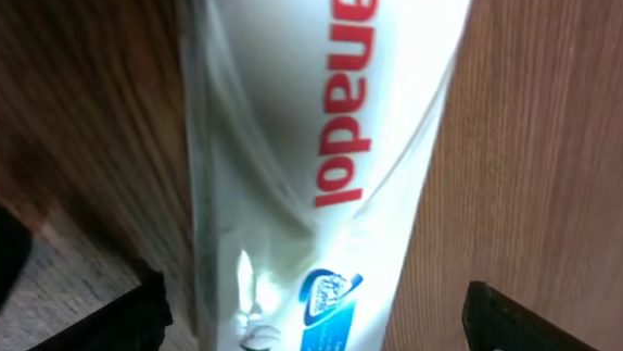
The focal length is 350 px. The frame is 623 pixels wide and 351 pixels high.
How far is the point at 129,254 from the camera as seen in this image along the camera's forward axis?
0.090 metres

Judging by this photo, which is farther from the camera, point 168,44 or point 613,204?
point 613,204

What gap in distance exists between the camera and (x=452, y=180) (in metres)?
0.125

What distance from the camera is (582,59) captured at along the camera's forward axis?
12.4 centimetres

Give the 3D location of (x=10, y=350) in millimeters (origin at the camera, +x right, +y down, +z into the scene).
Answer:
(-76, 44, 90)

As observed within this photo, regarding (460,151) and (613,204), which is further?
(613,204)

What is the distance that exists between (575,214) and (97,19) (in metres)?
0.205

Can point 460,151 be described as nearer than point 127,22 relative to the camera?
No

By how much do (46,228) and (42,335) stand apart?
33mm

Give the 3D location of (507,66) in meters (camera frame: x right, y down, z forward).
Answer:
(0.063, -0.035, 0.112)

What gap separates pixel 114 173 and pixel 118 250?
2.1 cm

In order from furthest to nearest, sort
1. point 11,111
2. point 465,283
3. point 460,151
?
point 465,283
point 460,151
point 11,111

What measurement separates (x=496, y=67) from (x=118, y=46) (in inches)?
4.16

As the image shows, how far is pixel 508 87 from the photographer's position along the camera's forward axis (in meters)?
0.116

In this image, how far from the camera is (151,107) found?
7.7 cm

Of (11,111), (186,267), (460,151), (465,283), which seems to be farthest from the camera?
(465,283)

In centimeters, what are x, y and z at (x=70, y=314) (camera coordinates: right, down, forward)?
(-6.3, 3.6, 9.2)

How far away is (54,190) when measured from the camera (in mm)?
77

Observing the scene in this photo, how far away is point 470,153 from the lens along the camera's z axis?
0.403 ft

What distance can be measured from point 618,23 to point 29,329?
0.206 m

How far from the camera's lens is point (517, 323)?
2.75 inches

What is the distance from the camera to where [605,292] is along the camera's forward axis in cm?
23.0

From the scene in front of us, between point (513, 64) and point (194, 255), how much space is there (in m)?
0.115
